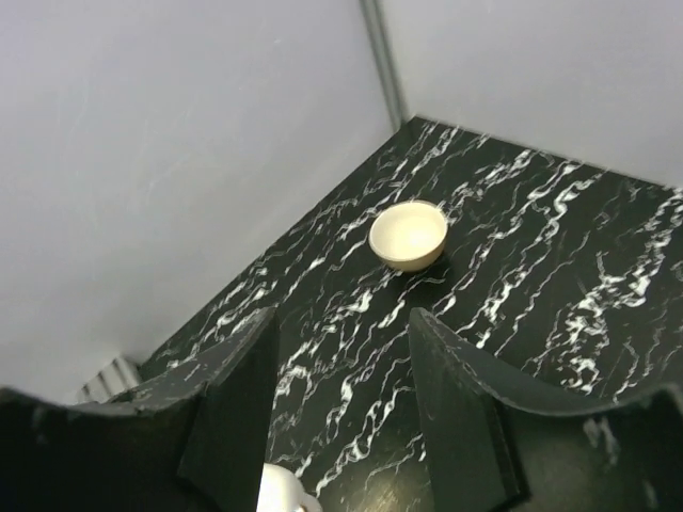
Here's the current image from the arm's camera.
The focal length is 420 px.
From where the picture was taken, point (615, 363) is about 0.480 m away.
Between point (228, 411) and point (187, 49), the one closer to the camera is point (228, 411).
Relative to the camera, point (415, 352) sits at a depth of 0.133 m.
Taking depth into account, point (615, 363) and point (515, 200) are 0.293 m apart.
The distance of point (228, 411) from point (415, 352) is about 0.064 m.
Of point (515, 200) and point (90, 190), the shallower in depth is point (90, 190).
The depth of point (9, 152) is 0.506 m.
